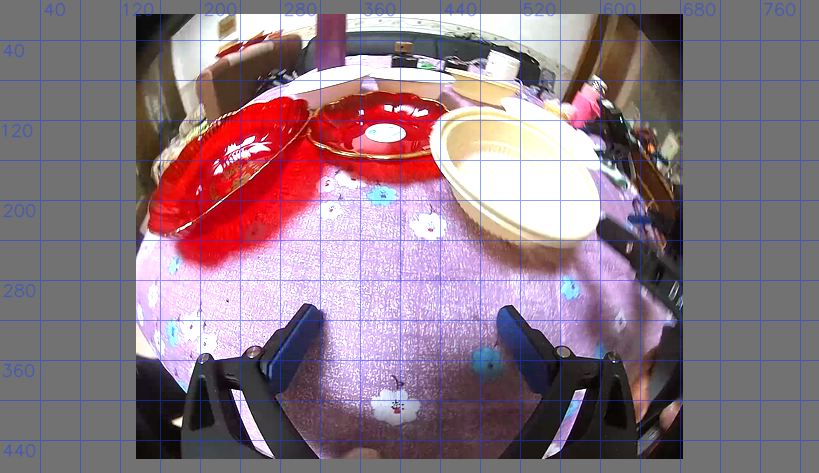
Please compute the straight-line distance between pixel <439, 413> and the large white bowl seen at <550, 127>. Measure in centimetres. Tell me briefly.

Around 37.0 centimetres.

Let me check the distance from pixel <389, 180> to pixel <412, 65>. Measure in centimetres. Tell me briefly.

Approximately 33.7 centimetres.

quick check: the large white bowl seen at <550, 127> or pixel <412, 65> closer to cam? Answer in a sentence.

The closer one is the large white bowl seen at <550, 127>.

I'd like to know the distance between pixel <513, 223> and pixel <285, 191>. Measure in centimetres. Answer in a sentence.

It's about 17.2 centimetres.

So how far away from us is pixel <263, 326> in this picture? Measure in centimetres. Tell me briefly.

9.5 centimetres or so.

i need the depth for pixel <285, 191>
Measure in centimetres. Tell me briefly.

Maybe 15.2 centimetres.

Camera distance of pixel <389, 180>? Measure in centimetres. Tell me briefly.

Roughly 16.9 centimetres from the viewpoint.

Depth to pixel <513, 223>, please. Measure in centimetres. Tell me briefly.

Looks like 10.4 centimetres.

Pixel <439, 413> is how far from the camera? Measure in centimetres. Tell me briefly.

Approximately 8.4 centimetres.

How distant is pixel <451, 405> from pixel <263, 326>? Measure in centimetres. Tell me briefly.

~11.6 centimetres

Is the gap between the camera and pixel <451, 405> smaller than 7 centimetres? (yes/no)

no

